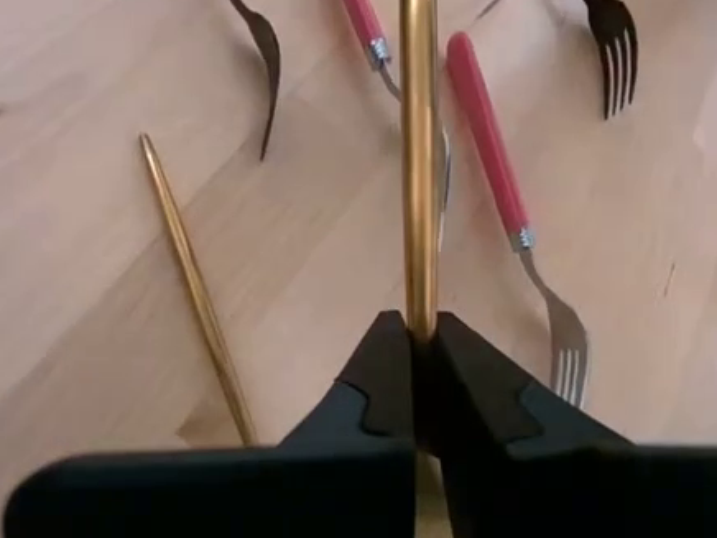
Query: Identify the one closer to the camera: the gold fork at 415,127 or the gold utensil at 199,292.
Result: The gold fork.
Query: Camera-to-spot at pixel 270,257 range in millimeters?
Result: 199 millimetres.
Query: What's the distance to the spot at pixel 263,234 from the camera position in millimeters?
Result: 200 millimetres.
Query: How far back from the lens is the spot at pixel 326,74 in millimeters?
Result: 227 millimetres.
